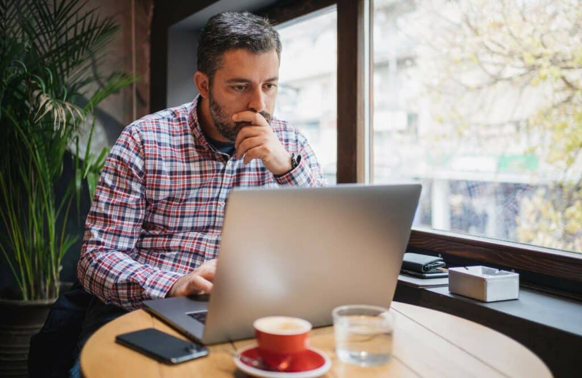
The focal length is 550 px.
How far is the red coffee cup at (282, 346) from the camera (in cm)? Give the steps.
Opposite edges: (253, 326), (311, 326)
True span parallel to the image plane ≈ 8.5 cm
Apparent span = 311 - 253 = 58 px
Depth = focal length * true span / apparent span = 550 * 8.5 / 58 = 80.6 cm
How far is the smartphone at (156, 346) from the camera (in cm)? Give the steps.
Opposite edges: (115, 338), (208, 352)
True span parallel to the image plane ≈ 15.5 cm
Apparent span = sqrt((208 - 115)^2 + (352 - 338)^2) = 94 px
Depth = focal length * true span / apparent span = 550 * 15.5 / 94 = 90.7 cm
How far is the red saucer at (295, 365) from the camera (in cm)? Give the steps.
Opposite edges: (239, 358), (325, 361)
True span parallel to the image plane ≈ 12.9 cm
Apparent span = sqrt((325 - 239)^2 + (361 - 358)^2) = 86 px
Depth = focal length * true span / apparent span = 550 * 12.9 / 86 = 82.5 cm
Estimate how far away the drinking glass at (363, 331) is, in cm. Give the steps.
Opposite edges: (334, 333), (393, 333)
True span parallel to the image plane ≈ 9.2 cm
Apparent span = 393 - 334 = 59 px
Depth = focal length * true span / apparent span = 550 * 9.2 / 59 = 85.8 cm
